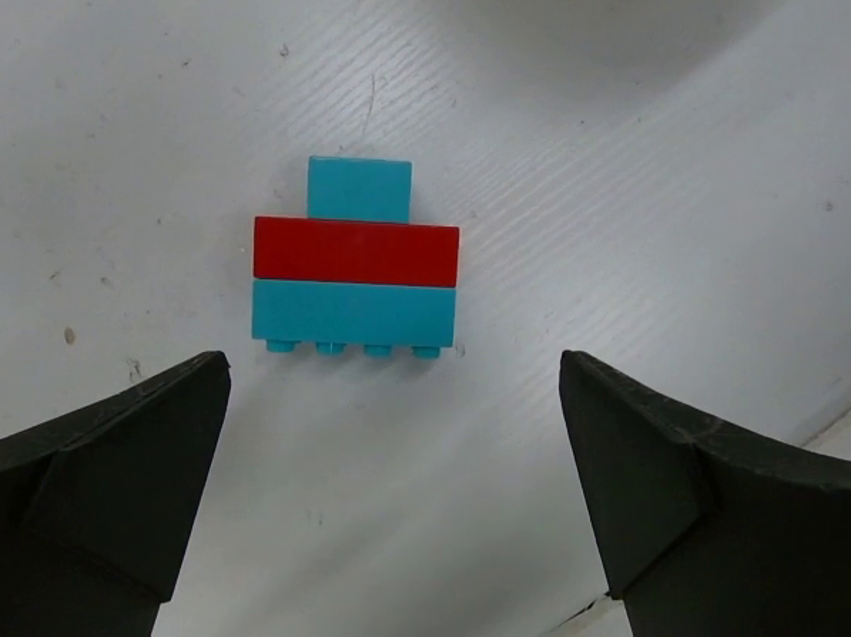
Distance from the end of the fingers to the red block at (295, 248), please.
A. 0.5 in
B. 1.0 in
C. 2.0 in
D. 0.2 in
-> C
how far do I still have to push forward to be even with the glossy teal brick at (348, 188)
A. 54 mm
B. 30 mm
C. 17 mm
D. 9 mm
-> A
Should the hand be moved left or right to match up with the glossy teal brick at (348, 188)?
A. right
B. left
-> B
